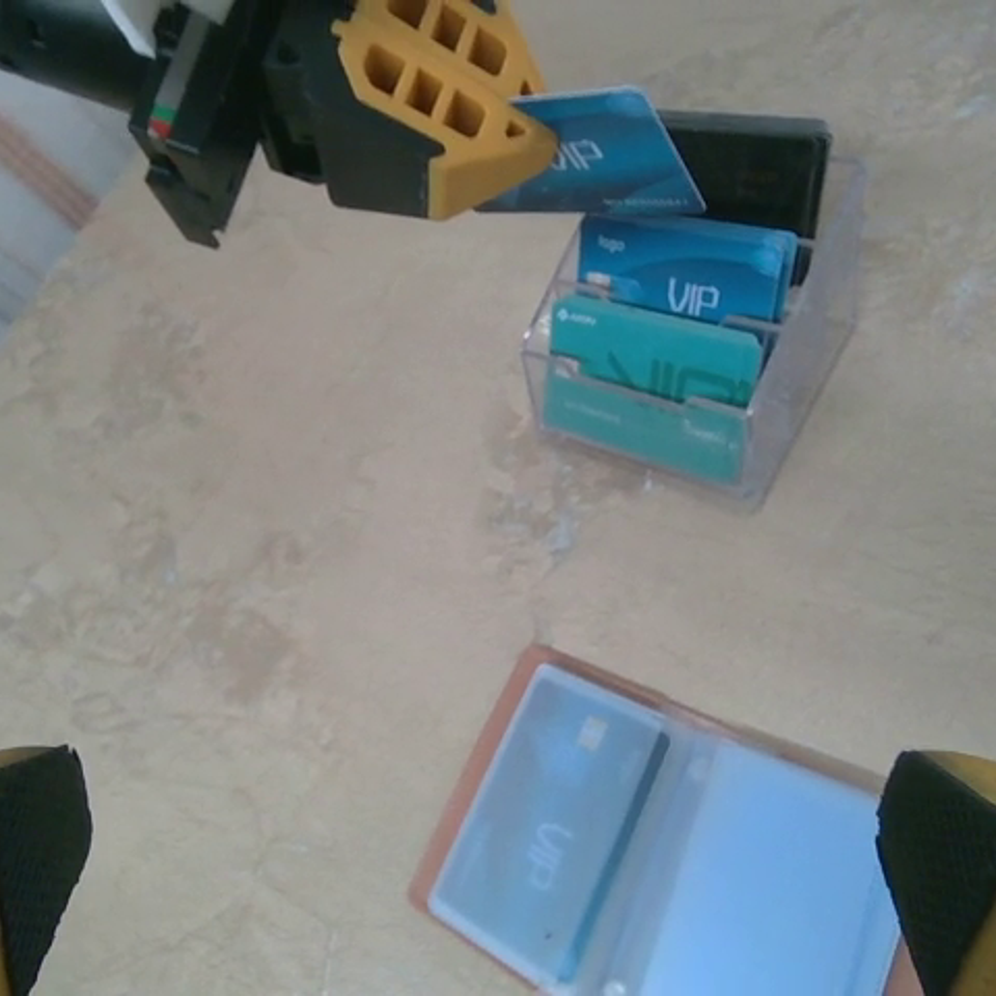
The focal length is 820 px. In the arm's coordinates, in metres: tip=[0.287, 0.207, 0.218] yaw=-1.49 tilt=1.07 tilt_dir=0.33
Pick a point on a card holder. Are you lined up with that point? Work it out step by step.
Card holder: pixel (687, 872)
Going straight down, the gripper lands at: (747, 914)
Gap right in the image ≈ -0.016 m
Gap up in the image ≈ 0.012 m
Image right, in the arm's axes = (cos(yaw), sin(yaw)) = (cos(-1.49), sin(-1.49)) = (0.081, -0.997)
Image up, in the arm's axes = (-sin(yaw), cos(yaw)) = (0.997, 0.081)
Move = gap right · image right + gap up · image up = -0.016 · (0.081, -0.997) + 0.012 · (0.997, 0.081) = (0.011, 0.017) m
New position = tip + move = (0.287, 0.207) + (0.011, 0.017) = (0.298, 0.224) m
Distance to move = √(0.011² + 0.017²) = 0.02025 m
Lined up (within 0.02 m)? 0.02025 ≥ 0.02, so no
